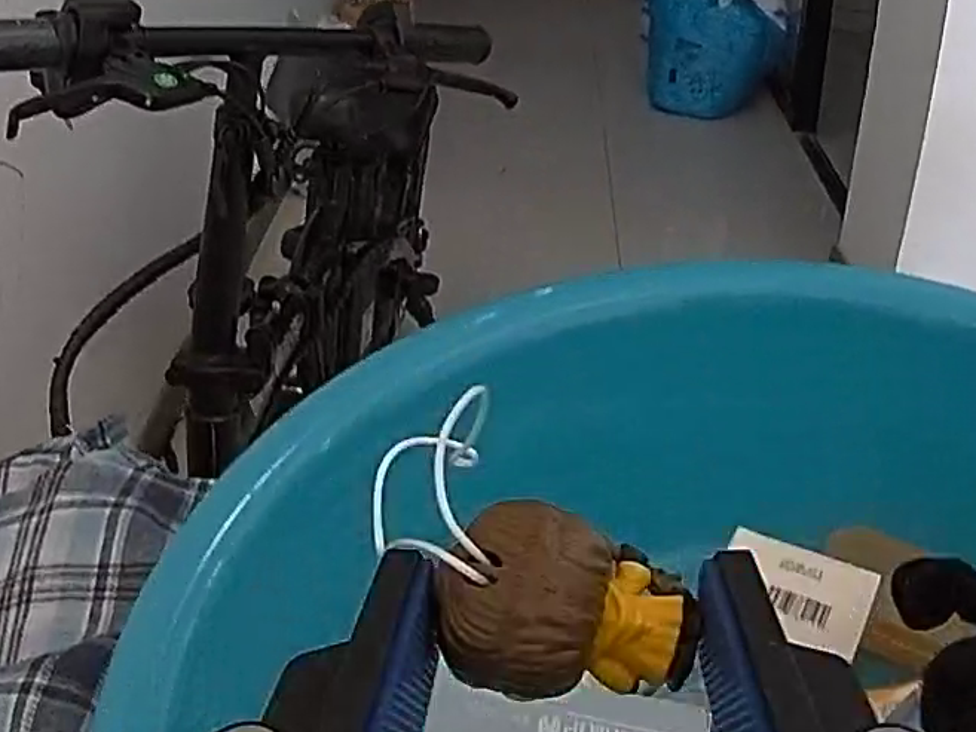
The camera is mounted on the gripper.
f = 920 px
> Could the gripper sweep through the whole right half of the photo and hit the parked bicycle?
[A] yes [B] no
B
> In a top-bottom mirrored copy of this photo, which side shows the blue plastic basin at pixel (794,400), left or right?
[A] right [B] left
A
